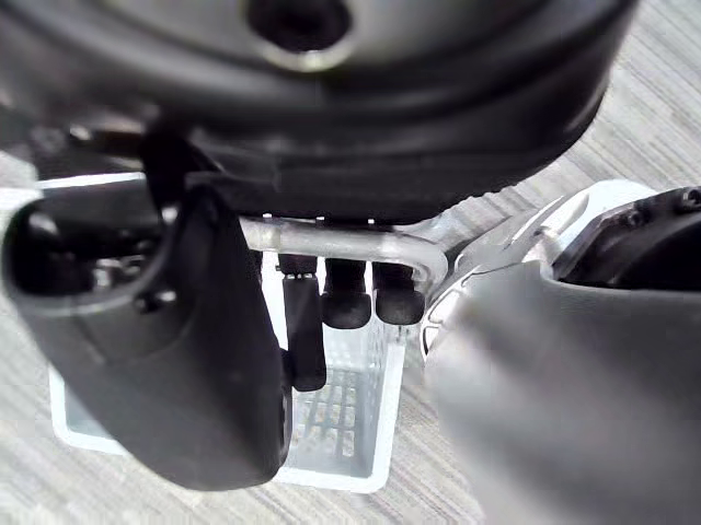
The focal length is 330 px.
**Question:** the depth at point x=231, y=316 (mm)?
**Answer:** 61 mm from the camera.

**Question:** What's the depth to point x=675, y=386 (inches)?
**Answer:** I'd say 4.2 in.

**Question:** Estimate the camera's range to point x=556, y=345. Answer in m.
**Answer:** Its depth is about 0.158 m.

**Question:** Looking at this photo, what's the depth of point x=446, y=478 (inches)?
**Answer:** Close to 26.6 in.

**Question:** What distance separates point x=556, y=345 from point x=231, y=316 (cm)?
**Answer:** Somewhere around 15.6 cm.

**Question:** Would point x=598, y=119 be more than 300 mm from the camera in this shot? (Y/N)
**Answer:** Y.

